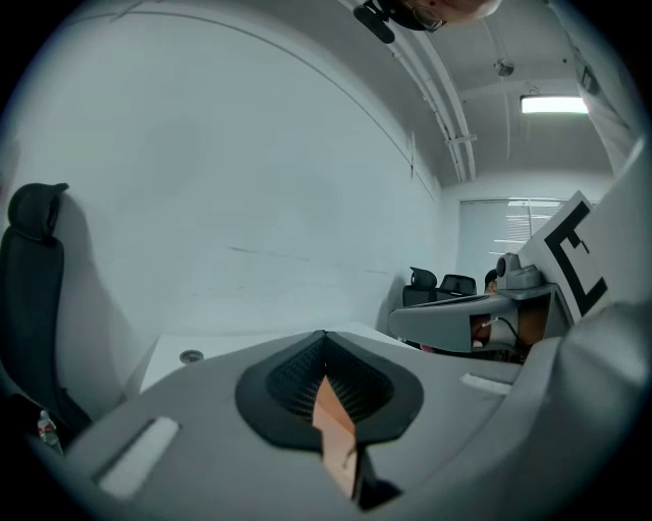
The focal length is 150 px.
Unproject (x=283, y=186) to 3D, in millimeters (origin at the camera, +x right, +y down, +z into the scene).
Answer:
(-164, -271, 548)

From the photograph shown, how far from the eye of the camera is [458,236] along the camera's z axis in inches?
74.52

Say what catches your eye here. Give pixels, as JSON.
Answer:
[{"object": "folder", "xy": [332, 417]}]

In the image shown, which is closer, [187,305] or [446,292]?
[187,305]

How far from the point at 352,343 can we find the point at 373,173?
3.410 ft

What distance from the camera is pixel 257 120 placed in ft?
1.454

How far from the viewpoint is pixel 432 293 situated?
1.177 metres

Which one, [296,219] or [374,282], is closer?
[296,219]

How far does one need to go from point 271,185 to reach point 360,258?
1.927ft

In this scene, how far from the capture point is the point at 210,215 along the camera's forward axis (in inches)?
15.90

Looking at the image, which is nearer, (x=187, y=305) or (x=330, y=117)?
(x=187, y=305)

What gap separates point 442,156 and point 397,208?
2.365m

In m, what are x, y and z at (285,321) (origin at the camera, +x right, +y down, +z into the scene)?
(-0.168, 0.266, 0.596)

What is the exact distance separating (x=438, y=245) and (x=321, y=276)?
2.167m

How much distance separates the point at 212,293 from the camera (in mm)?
424

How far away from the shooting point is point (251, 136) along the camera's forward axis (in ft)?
1.452

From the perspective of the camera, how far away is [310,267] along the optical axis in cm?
65.5

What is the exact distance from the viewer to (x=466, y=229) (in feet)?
5.990
